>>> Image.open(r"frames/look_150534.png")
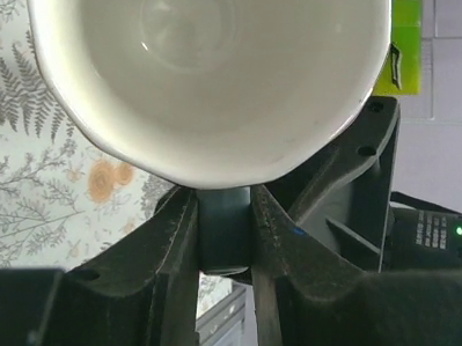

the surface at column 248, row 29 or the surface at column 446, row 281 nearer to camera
surface at column 446, row 281

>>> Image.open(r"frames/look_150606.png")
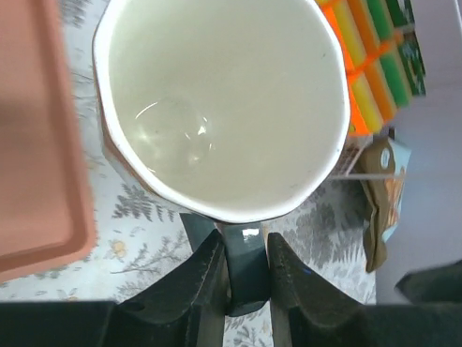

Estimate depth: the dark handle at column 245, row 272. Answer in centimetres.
12.2

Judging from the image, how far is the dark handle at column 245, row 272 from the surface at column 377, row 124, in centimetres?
34.3

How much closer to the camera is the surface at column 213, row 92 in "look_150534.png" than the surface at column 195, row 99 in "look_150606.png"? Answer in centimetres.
3.2

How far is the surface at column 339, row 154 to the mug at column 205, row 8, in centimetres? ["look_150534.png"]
9.6

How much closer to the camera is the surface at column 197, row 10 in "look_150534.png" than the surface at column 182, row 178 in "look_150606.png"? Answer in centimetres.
3.5

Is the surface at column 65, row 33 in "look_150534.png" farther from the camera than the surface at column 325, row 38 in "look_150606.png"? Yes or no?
No

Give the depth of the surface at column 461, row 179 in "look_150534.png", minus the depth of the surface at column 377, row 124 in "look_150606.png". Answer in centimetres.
31.3

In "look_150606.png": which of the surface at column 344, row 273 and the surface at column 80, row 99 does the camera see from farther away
surface at column 344, row 273

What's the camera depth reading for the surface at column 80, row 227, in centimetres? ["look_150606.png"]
29.3

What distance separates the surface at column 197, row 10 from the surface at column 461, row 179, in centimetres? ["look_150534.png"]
70.3

